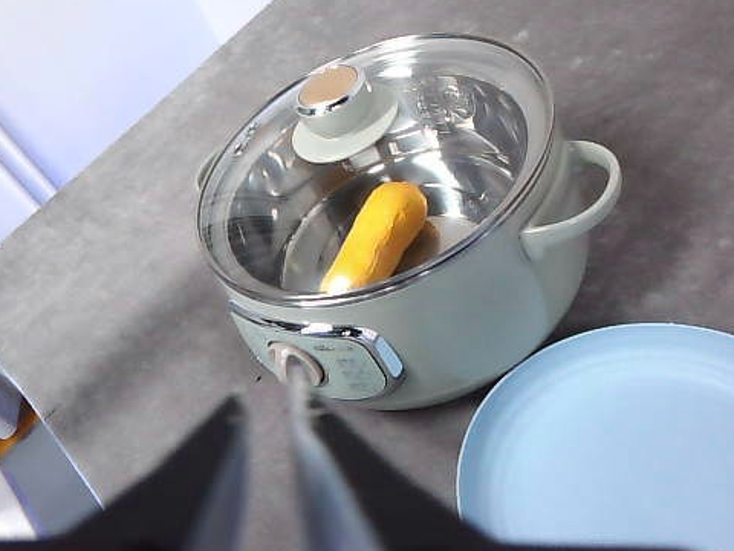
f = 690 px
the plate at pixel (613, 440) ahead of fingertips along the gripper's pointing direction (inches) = 8
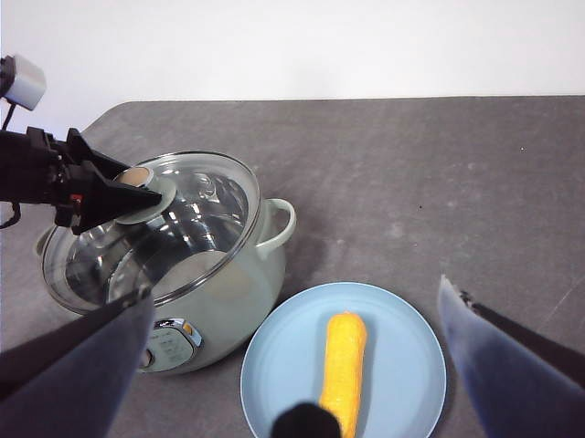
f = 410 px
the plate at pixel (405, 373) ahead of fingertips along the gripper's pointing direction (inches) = 8
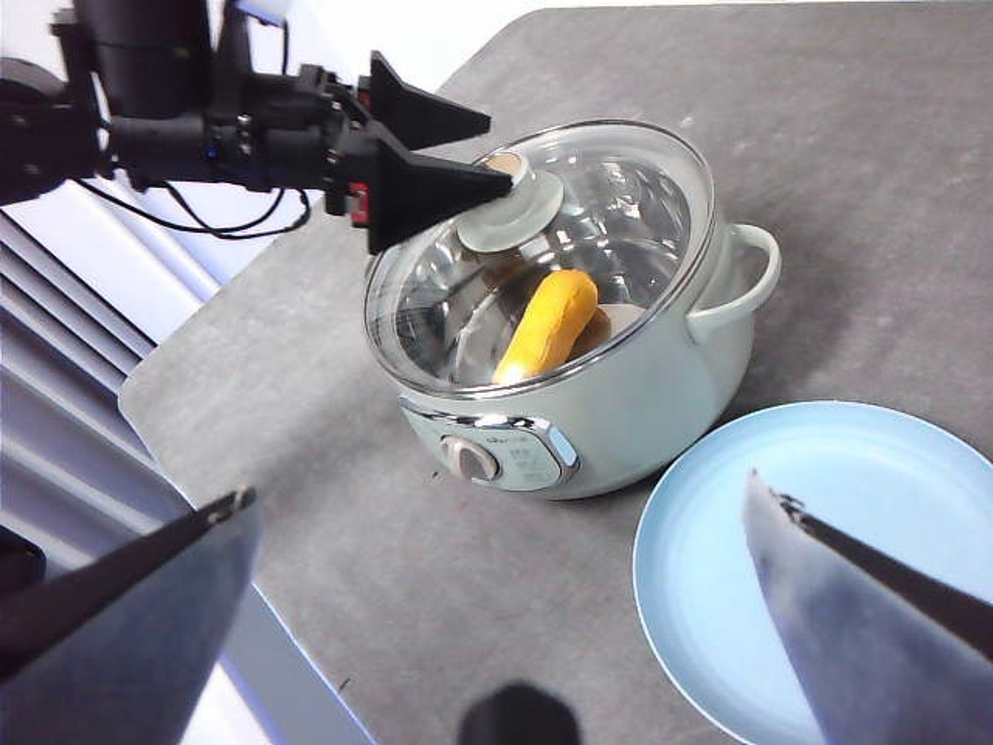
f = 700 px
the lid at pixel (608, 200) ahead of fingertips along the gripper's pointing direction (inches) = 14
